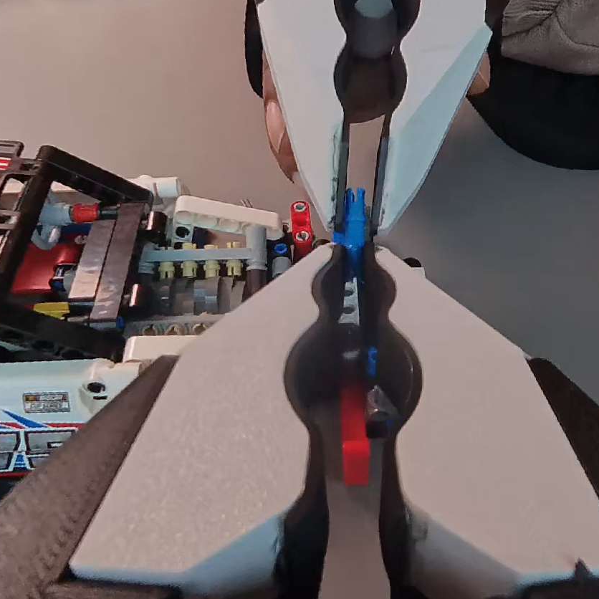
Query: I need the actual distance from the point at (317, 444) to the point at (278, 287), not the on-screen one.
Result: Looks like 42mm.
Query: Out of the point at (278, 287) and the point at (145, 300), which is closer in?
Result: Closer: the point at (278, 287)
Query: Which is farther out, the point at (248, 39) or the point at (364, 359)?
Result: The point at (248, 39), it's more distant.
